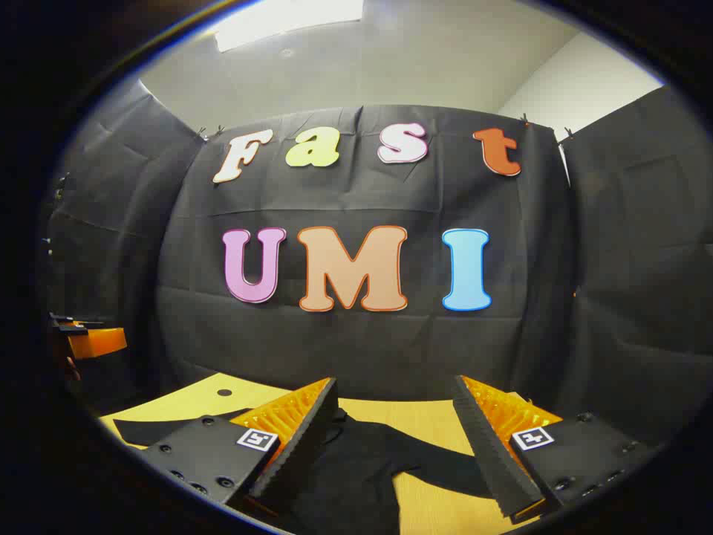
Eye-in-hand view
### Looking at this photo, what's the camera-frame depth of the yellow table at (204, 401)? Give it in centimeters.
Around 51.8 cm.

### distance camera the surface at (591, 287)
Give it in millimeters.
582 mm from the camera.

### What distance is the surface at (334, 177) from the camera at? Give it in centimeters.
Looks like 83.3 cm.

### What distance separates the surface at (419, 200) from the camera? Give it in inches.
I'd say 30.2 in.

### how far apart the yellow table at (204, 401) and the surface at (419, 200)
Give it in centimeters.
Best guess: 100.2 cm.

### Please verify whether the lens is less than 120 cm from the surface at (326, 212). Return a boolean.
true

